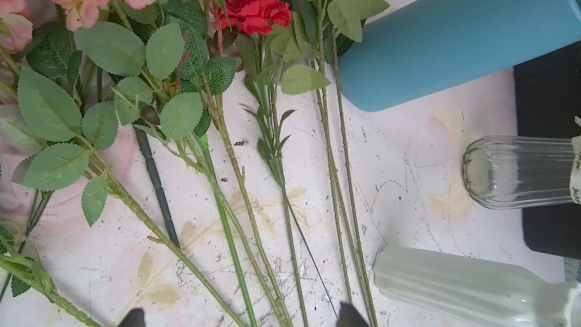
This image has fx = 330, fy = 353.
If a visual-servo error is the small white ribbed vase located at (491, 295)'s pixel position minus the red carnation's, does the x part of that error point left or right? right
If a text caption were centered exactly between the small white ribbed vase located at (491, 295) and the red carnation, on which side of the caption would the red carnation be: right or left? left
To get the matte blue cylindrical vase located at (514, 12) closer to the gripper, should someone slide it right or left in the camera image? left
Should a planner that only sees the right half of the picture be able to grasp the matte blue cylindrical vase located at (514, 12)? yes
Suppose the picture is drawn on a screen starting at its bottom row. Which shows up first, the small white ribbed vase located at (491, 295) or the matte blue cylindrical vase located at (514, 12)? the small white ribbed vase
